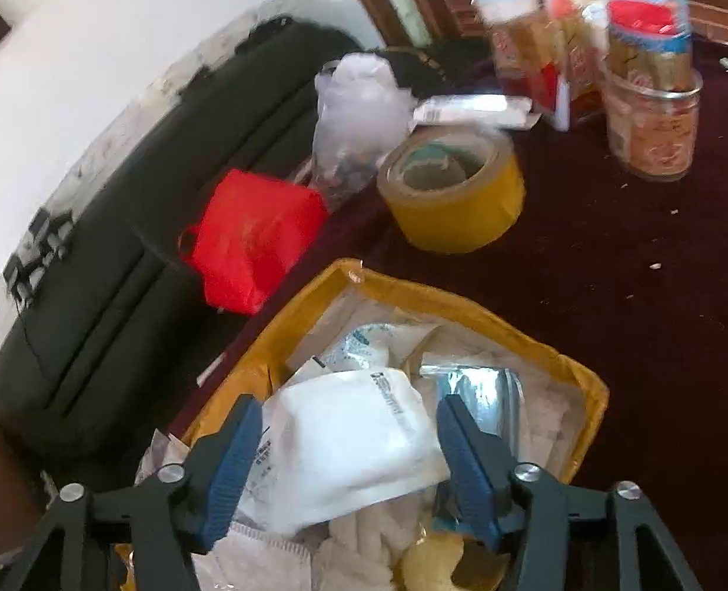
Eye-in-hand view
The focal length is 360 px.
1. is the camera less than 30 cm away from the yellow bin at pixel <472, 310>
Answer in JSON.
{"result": true}
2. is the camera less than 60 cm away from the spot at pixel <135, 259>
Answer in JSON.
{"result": false}
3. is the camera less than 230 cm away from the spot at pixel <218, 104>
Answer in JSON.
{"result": true}
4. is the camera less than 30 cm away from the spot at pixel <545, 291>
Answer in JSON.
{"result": true}
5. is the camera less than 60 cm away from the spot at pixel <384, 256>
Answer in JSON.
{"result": true}
